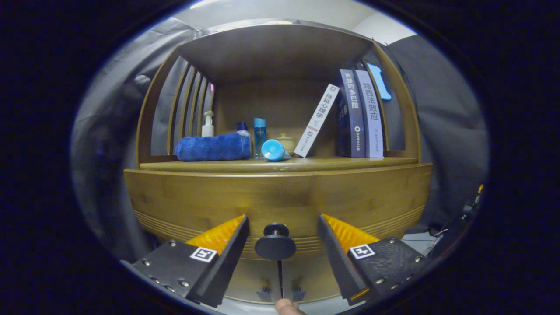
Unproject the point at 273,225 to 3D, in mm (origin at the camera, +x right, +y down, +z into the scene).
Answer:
(-13, 90, 164)

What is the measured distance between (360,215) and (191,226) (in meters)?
0.257

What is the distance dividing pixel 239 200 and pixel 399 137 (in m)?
0.853

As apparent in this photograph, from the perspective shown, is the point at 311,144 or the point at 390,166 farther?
the point at 311,144

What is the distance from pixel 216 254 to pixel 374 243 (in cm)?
11.0

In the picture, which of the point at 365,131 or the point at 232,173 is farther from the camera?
the point at 365,131

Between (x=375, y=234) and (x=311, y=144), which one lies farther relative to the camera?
(x=311, y=144)

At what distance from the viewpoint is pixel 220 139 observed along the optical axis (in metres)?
0.286

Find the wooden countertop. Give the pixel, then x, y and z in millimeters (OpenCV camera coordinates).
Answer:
(350, 163), at (93, 0, 185)

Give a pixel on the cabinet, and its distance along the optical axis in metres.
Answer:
[393,201], 0.178 metres

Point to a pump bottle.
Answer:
[208,124]

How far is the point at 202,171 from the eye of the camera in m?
0.176

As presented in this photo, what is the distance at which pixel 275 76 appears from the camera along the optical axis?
47.6 cm

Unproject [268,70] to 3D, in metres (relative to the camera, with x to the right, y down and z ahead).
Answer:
(-0.056, -0.401, 0.429)

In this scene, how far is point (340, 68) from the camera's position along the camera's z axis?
385mm

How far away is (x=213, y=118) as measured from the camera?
0.508m

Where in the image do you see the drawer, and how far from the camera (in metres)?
(280,197), 0.168 metres

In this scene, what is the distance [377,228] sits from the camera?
0.581 feet

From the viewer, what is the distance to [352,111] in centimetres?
28.7

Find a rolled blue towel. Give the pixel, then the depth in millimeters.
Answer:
[213, 147], 272 millimeters

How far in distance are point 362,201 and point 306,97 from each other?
0.509m

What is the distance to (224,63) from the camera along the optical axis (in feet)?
1.106
